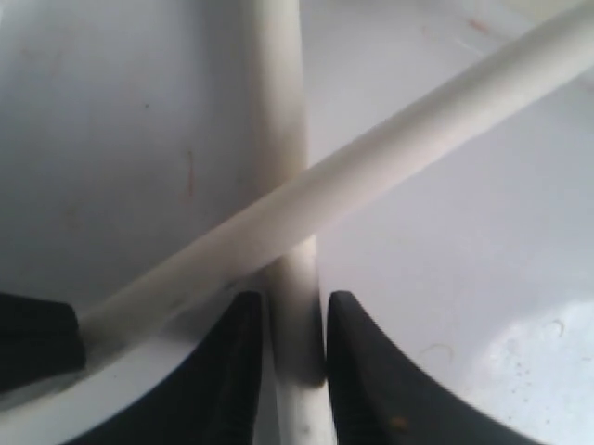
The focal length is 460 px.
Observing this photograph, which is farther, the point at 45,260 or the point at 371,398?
the point at 45,260

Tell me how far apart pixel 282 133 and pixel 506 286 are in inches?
3.35

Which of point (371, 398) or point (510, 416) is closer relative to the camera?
point (371, 398)

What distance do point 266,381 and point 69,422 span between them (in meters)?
0.056

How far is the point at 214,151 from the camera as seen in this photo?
0.428ft

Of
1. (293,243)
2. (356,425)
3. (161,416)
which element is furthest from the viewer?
(293,243)

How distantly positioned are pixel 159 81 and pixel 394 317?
9.7cm

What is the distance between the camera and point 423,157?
4.40 inches

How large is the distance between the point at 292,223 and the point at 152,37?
0.067 metres

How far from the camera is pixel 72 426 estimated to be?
12.7 cm

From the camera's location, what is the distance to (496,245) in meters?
0.140

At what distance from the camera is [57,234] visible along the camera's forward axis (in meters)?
0.126

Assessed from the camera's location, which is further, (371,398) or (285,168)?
(285,168)

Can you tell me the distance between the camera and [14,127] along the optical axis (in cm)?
12.4

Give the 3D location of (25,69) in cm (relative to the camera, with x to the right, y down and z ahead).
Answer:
(-7.2, -3.6, 12.4)

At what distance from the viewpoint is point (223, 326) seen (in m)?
0.097

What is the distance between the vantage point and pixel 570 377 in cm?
14.4

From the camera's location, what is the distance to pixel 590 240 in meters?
0.144

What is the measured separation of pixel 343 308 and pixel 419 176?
0.168 ft

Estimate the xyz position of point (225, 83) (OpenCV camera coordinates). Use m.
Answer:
(-0.020, -0.034, 0.131)

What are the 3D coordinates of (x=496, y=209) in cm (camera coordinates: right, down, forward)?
(6.1, 0.2, 14.0)

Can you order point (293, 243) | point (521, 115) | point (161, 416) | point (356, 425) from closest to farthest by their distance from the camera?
point (161, 416) → point (356, 425) → point (293, 243) → point (521, 115)

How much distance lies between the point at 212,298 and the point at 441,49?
3.85 inches
